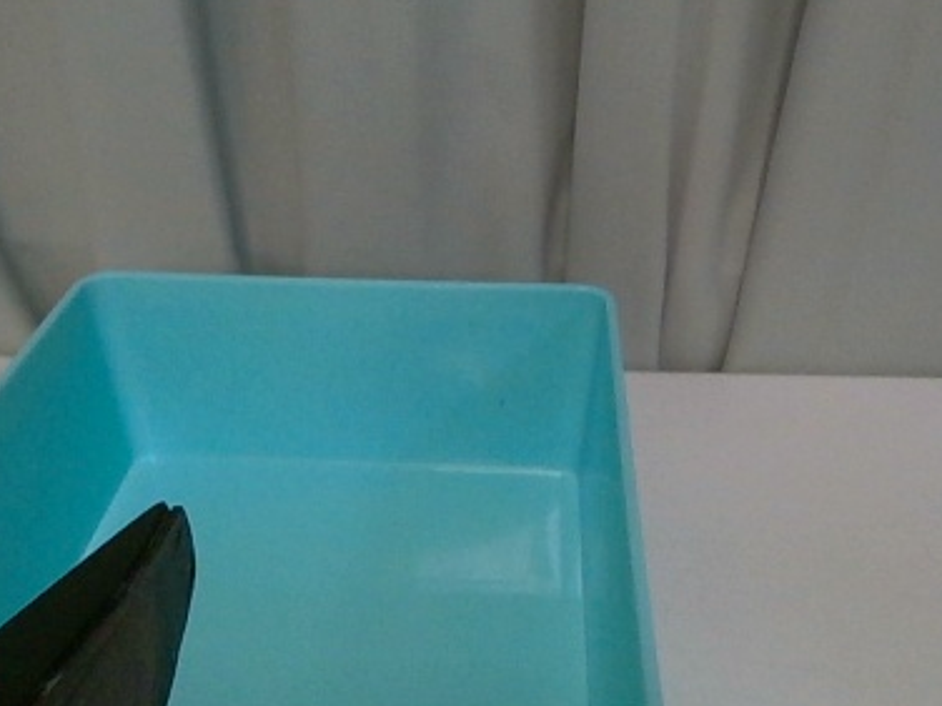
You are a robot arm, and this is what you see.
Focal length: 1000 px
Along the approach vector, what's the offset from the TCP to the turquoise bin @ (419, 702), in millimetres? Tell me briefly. The turquoise bin: 174 millimeters.
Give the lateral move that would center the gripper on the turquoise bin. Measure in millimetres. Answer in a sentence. It's 34 millimeters left.
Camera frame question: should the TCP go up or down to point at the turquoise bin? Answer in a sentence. Shift down.
